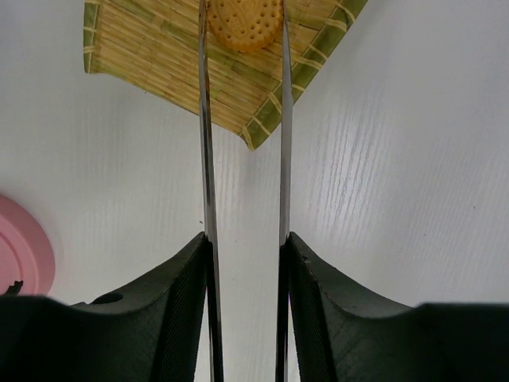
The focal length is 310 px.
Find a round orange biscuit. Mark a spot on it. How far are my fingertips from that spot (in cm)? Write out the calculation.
Where the fingertips would meet: pixel (246, 236), depth: about 14.9 cm
Round orange biscuit: pixel (246, 25), depth: about 19.1 cm
Forward = object depth - fingertip depth = 19.1 - 14.9 = 4.2 cm
Right of the fingertips: about -0.1 cm
Down from the fingertips: about -12.3 cm
Total distance = sqrt(forward^2 + right^2 + down^2) = sqrt(4.2^2 + (-0.1)^2 + (-12.3)^2) = 13.0 cm
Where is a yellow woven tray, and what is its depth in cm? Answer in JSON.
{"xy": [140, 41], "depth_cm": 20.0}
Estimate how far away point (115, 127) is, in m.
0.239
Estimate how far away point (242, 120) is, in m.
0.207
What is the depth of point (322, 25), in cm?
19.0
